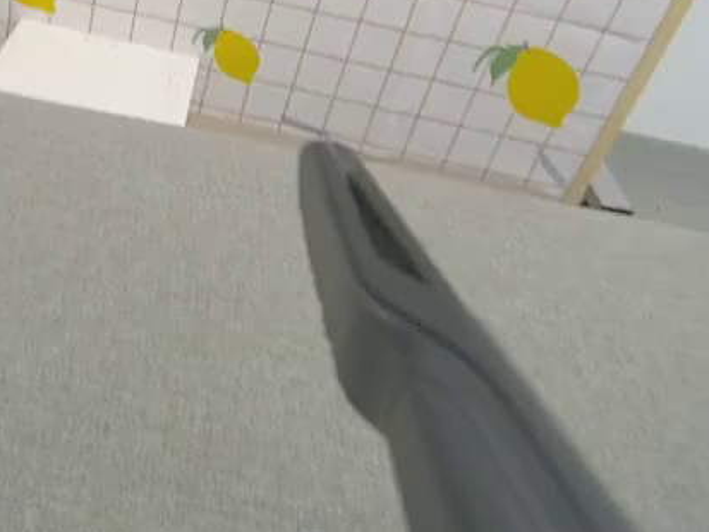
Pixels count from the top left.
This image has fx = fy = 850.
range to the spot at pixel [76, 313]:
326 mm
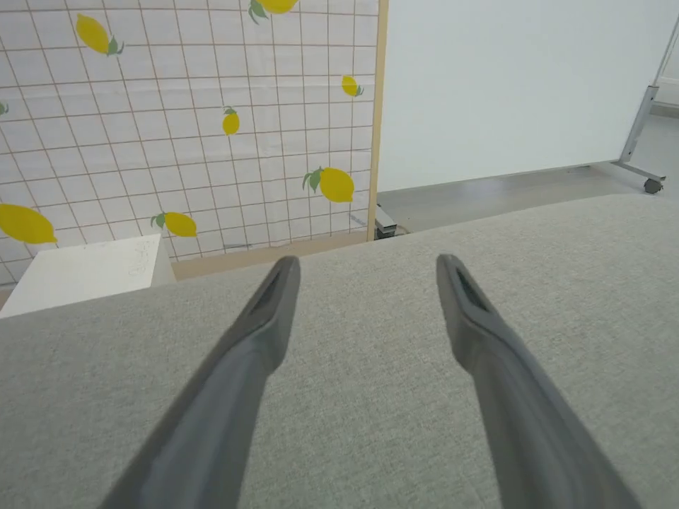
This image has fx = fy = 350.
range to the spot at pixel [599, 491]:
48 mm
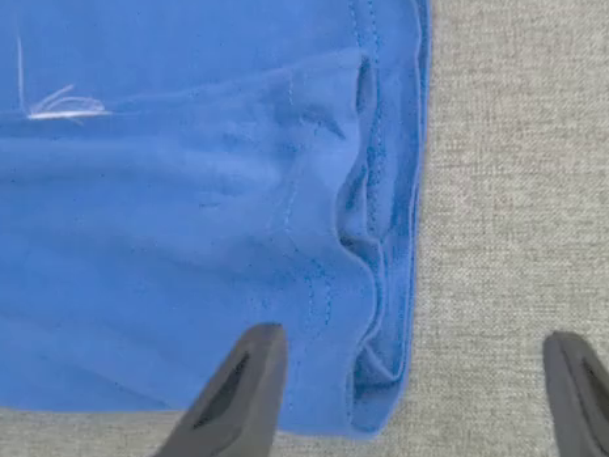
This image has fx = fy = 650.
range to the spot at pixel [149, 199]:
177 mm
